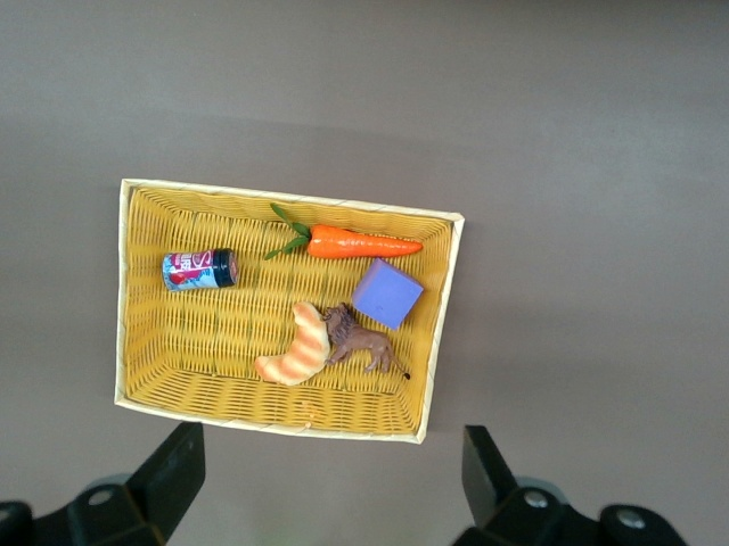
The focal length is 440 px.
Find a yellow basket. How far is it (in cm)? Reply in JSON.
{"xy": [188, 346], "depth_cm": 58.8}
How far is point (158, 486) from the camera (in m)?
0.12
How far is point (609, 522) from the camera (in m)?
0.10
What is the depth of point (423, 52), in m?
0.54
